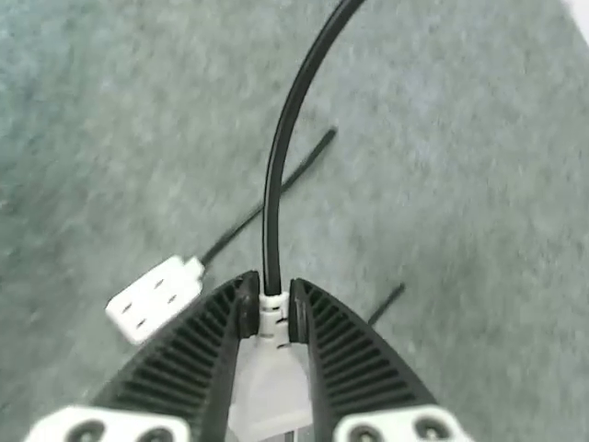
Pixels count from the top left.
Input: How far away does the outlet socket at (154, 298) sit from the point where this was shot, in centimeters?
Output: 26.2
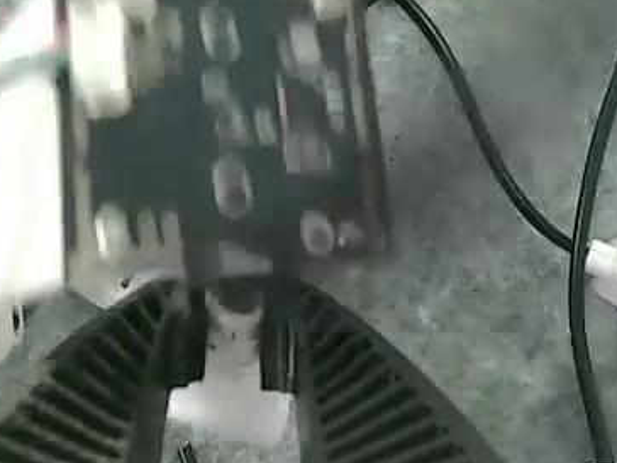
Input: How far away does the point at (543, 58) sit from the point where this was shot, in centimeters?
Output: 26.7
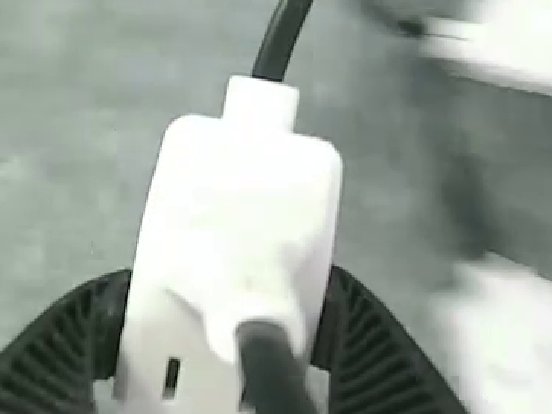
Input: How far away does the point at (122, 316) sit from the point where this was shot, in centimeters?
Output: 11.4
